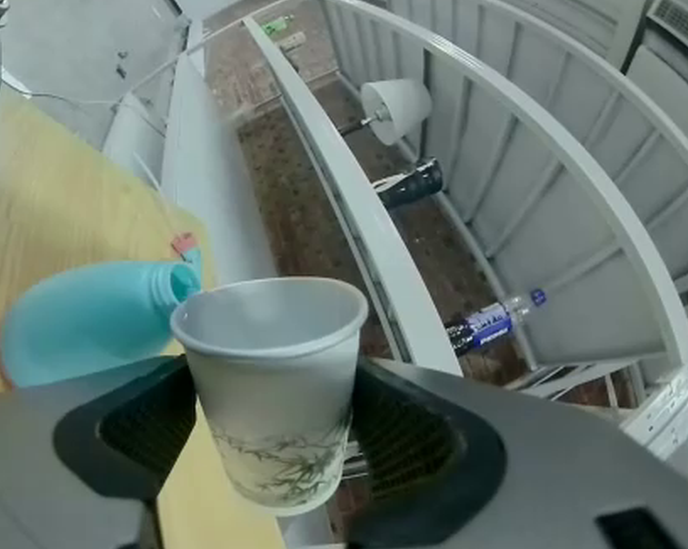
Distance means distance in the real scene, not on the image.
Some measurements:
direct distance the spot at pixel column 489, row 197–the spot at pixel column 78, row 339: 94.9 cm
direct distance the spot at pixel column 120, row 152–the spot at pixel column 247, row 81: 144.0 cm
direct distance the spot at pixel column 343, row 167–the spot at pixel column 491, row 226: 63.7 cm
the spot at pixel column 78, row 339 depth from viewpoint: 7.5 cm
